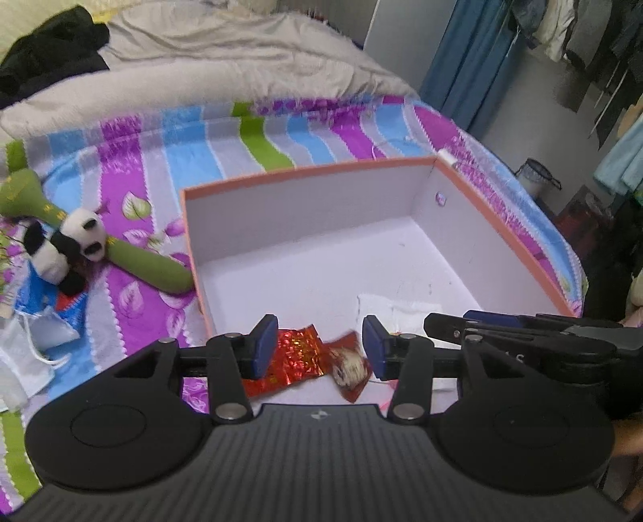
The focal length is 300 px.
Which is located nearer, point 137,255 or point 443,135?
point 137,255

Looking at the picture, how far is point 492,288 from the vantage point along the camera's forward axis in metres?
0.346

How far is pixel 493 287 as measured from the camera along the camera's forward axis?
0.344m

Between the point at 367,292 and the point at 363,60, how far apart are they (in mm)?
814

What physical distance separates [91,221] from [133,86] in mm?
338

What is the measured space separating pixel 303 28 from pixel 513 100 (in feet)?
5.404

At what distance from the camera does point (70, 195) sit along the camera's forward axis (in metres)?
0.342

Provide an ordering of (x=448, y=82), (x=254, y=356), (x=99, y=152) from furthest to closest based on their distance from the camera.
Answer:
1. (x=448, y=82)
2. (x=99, y=152)
3. (x=254, y=356)

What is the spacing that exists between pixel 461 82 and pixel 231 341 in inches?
91.14

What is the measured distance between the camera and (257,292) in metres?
0.334

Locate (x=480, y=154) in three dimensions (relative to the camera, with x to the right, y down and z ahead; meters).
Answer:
(0.363, -0.225, 0.593)

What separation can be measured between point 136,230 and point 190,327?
160mm

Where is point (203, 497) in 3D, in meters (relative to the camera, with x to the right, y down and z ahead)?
(-0.019, 0.039, 0.033)

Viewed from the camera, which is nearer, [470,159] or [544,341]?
[544,341]

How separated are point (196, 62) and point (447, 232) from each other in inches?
23.16

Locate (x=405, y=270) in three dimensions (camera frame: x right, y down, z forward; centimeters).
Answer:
(11.3, 2.3, 39.2)

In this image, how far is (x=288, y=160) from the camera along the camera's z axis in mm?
482

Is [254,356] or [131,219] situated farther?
[131,219]

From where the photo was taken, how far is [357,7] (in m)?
1.375

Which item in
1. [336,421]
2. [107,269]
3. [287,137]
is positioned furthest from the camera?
[287,137]

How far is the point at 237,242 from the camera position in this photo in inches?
13.42

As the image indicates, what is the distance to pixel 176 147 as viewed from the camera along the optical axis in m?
0.444

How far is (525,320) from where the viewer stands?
18.6cm
